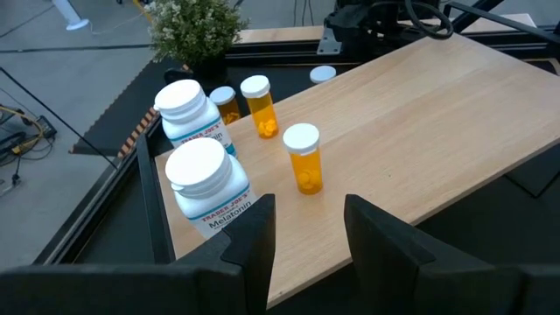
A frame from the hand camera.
> Is the small round white bottle cap at (x=300, y=138)'s pixel column index in the image higher than the white-capped bottle at (x=191, y=122)'s?
yes
> If you cut out the white-capped bottle at (x=191, y=122) and the small round white bottle cap at (x=300, y=138) and pasted them in a row keeping their left-to-right order, which would be leftmost, the small round white bottle cap at (x=300, y=138) or the white-capped bottle at (x=191, y=122)?
the white-capped bottle
